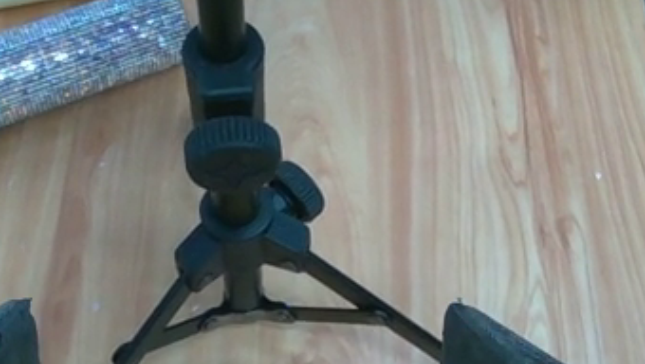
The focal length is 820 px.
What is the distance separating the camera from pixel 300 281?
1.093 ft

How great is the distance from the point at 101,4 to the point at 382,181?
0.147 m

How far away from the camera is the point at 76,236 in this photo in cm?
34.0

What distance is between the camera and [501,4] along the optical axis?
1.382 ft

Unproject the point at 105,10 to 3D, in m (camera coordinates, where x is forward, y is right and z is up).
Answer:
(0.359, -0.097, 0.076)

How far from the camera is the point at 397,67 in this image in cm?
39.6

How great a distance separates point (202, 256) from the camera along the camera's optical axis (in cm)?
23.5

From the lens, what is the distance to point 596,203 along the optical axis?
0.361 metres

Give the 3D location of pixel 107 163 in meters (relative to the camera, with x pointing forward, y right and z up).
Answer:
(0.359, -0.096, 0.008)

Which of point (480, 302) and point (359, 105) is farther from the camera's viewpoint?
point (359, 105)

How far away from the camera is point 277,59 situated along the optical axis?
397 mm

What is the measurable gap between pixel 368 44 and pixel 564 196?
116 millimetres

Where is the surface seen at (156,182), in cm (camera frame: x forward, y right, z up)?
(35.6, -7.3, -0.1)

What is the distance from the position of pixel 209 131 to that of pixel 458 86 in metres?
0.229

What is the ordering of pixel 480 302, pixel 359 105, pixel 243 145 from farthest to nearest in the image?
pixel 359 105, pixel 480 302, pixel 243 145

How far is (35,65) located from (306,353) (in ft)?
0.551

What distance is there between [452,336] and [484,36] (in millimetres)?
287

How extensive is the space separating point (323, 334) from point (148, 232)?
0.281 feet

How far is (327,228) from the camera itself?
348 mm

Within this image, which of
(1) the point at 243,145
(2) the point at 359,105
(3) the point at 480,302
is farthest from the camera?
(2) the point at 359,105

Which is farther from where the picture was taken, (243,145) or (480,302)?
(480,302)

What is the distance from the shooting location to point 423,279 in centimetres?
33.7
